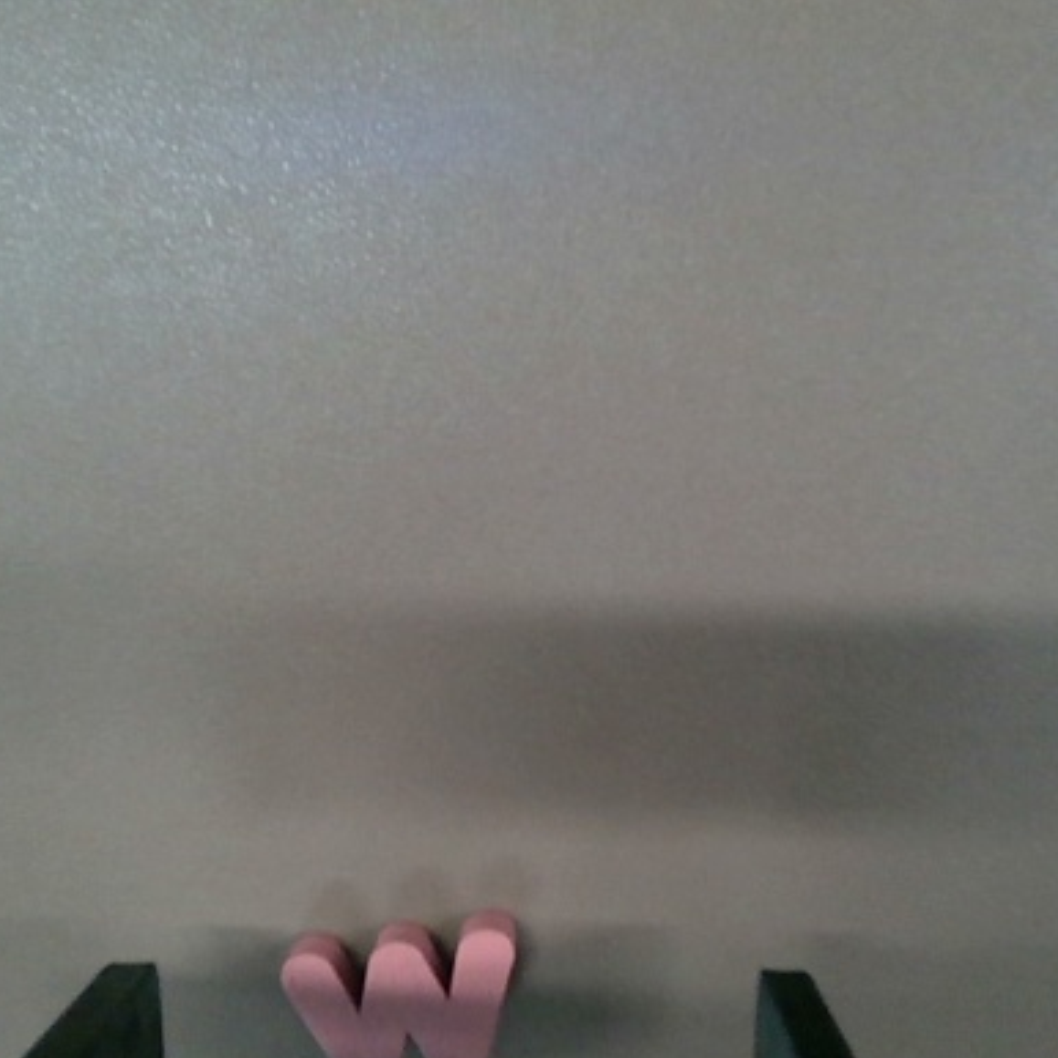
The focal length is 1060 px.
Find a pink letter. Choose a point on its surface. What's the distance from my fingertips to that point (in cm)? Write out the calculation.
Where the fingertips would meet: at (468, 1001), depth ~ 16.4 cm
Pink letter: at (357, 1015), depth ~ 16.3 cm
Ahead = object depth - fingertip depth = 16.3 - 16.4 = -0.1 cm
Right of the fingertips ~ -1.7 cm
Down from the fingertips ~ 0.2 cm
Total distance = sqrt(ahead**2 + right**2 + down**2) = sqrt((-0.1)**2 + (-1.7)**2 + 0.2**2) = 1.7 cm
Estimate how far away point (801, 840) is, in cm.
16.6
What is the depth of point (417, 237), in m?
0.152
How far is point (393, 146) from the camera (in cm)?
15.0
